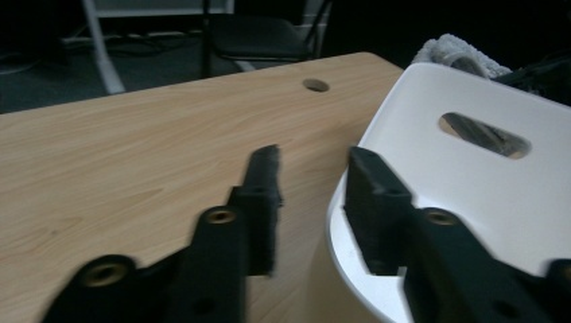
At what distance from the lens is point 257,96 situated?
46.7 cm

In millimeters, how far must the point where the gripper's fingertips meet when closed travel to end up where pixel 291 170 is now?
237

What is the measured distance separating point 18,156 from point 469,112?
44.1cm

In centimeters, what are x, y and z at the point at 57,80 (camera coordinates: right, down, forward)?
(-114.2, -41.0, 144.9)

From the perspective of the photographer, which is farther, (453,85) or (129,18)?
(129,18)

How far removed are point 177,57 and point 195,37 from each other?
370 mm

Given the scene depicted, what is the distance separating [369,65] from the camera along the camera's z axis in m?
0.64

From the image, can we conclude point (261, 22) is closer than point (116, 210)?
No

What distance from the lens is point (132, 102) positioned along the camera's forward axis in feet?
1.32

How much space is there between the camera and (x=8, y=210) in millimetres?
255

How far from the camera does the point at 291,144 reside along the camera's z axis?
38.6 centimetres

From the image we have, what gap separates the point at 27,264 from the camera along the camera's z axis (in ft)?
0.74

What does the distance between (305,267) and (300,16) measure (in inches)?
83.29

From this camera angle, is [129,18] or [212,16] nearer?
[212,16]

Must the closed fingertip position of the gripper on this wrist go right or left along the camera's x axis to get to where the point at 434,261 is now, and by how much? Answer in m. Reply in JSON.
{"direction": "right", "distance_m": 0.020}

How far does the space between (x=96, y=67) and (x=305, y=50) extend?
121.4 centimetres

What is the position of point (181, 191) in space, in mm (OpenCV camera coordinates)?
(-107, 31, 300)

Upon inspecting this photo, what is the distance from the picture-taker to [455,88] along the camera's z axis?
0.823 feet

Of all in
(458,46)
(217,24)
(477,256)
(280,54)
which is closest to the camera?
(477,256)

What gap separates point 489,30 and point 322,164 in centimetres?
81.8

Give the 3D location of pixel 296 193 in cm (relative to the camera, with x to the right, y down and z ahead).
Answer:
(1.3, 3.4, 32.4)

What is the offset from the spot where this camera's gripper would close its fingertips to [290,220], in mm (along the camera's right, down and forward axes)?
(-5, 51, 181)

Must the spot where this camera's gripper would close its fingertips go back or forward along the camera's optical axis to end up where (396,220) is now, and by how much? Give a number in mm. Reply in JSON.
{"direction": "back", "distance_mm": 39}

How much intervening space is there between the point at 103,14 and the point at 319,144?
164.6 centimetres

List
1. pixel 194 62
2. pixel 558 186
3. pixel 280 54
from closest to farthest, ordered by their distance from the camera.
pixel 558 186, pixel 280 54, pixel 194 62

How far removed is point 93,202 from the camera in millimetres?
275

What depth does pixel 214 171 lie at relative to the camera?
1.078 ft
